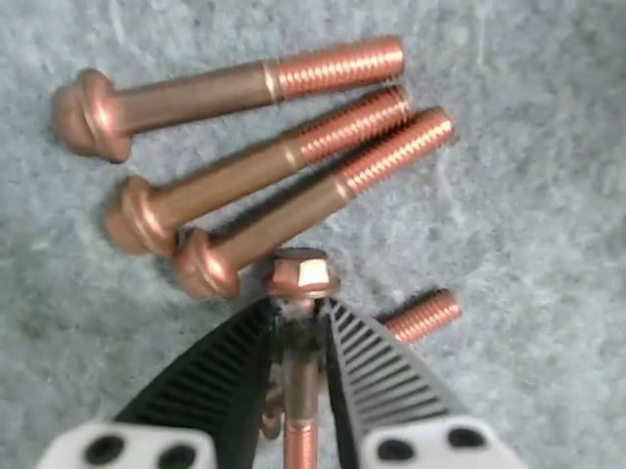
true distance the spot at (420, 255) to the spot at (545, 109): 1.8 inches
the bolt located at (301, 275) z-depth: 4.3 inches
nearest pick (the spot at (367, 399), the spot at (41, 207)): the spot at (367, 399)
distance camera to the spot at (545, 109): 4.0 inches
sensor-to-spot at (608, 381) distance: 5.3 inches
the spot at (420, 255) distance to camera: 4.6 inches
